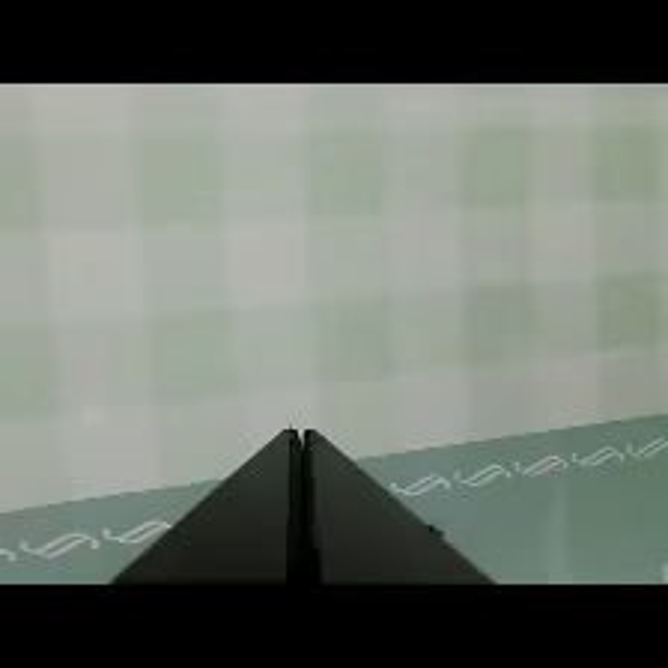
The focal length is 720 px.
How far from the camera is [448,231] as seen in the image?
1.150ft

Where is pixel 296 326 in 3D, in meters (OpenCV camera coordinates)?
(-0.007, -0.009, 0.334)

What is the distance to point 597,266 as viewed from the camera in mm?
373

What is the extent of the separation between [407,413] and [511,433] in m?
0.059

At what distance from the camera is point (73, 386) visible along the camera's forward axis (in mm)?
309

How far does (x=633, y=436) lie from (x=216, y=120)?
27.2cm

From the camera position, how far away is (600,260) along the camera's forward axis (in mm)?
373

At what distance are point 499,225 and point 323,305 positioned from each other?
0.327 feet

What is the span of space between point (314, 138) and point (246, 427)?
13.7cm

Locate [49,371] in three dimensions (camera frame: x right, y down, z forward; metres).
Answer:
(-0.112, 0.011, 0.306)

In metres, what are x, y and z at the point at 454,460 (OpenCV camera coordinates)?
(0.072, 0.058, 0.361)

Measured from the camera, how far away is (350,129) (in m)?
0.334

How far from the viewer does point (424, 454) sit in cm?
35.7

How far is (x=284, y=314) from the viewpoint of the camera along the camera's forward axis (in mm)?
332

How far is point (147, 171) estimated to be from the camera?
0.311 metres

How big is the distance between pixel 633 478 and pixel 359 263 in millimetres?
195

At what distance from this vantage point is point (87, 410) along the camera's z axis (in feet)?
1.022
